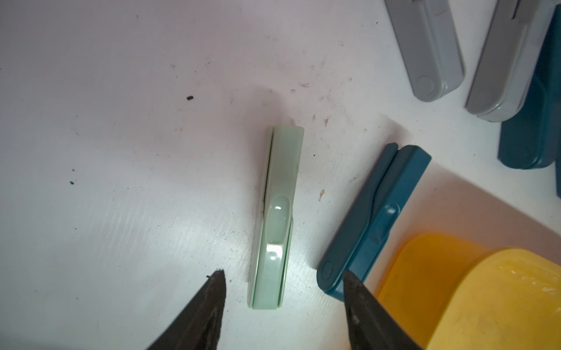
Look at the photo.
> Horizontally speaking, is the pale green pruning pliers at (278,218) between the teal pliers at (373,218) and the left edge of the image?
yes
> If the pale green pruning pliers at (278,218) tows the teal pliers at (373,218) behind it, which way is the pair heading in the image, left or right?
left
